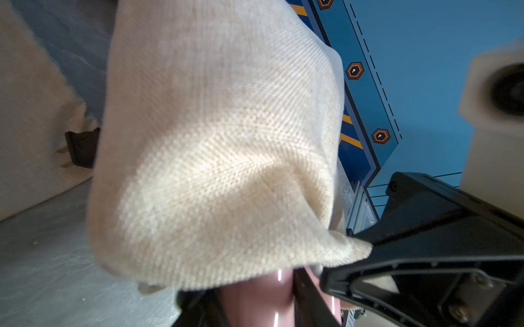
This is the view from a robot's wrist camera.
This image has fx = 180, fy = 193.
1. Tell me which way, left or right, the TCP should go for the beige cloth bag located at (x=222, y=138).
I'd say left.
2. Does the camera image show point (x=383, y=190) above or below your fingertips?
In the camera image, point (x=383, y=190) is above the fingertips.
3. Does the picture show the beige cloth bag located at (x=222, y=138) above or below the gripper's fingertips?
In the picture, the beige cloth bag located at (x=222, y=138) is above the gripper's fingertips.
